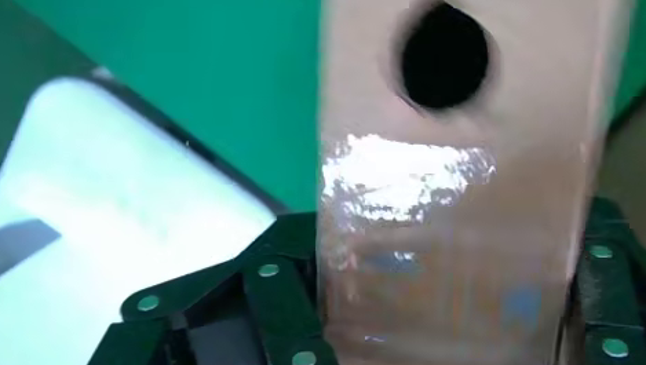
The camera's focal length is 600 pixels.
Query: I need to know if point (x=513, y=83) is closer than 200 millimeters to the camera.
Result: Yep.
Query: How far into the scene is point (x=141, y=86), counting from the camera, in mm? Number only.
Result: 415
Query: Taking 70 millimeters as the threshold, is point (x=599, y=251) beyond it from the camera?
Result: Yep.
Query: How far away does point (x=394, y=351) sit from the point where this was shot, in mm? Number only.
Result: 116
Query: Say the depth of point (x=368, y=176). Report lengths in mm. Number only.
Result: 105
Query: Along the optical axis, what's the offset from point (x=546, y=7) to point (x=194, y=44), in mm? Number only.
Result: 299
